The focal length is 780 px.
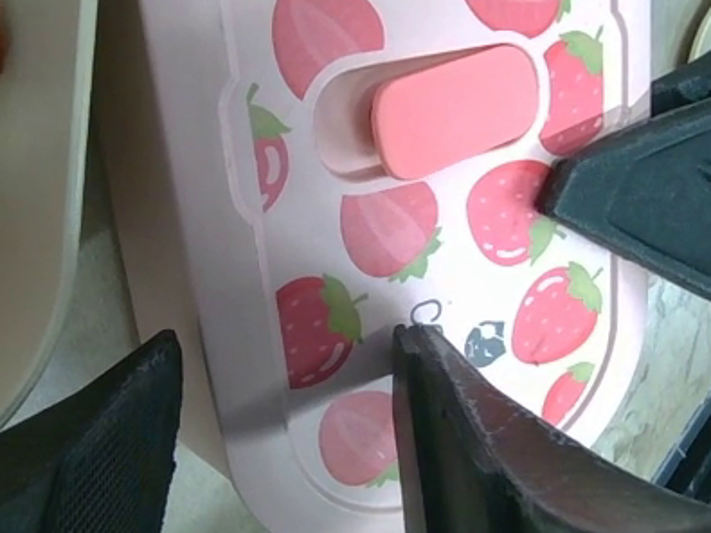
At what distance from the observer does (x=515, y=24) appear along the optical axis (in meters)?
0.141

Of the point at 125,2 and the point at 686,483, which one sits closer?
the point at 125,2

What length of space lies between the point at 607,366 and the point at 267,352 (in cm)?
8.5

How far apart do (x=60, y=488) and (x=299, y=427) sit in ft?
0.234

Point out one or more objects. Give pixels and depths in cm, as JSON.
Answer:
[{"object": "beige tray", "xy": [15, 132], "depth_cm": 13.4}]

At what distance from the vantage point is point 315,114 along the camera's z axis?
13.0cm

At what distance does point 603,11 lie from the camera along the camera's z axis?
0.489 feet

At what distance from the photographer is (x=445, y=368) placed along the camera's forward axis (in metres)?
0.125

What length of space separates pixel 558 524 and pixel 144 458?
0.067m

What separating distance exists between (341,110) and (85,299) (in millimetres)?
80

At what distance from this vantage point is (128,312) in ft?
0.599

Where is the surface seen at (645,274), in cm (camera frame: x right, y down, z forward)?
(6.7, 0.2, 18.0)

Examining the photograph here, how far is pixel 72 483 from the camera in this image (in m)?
0.082

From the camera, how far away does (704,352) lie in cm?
44.4

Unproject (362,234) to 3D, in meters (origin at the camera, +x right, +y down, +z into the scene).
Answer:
(0.001, -0.006, 0.141)

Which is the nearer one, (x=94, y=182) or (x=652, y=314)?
(x=94, y=182)

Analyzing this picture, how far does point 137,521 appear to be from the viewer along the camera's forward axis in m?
0.110

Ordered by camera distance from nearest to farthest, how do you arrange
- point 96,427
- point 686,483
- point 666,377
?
1. point 96,427
2. point 666,377
3. point 686,483
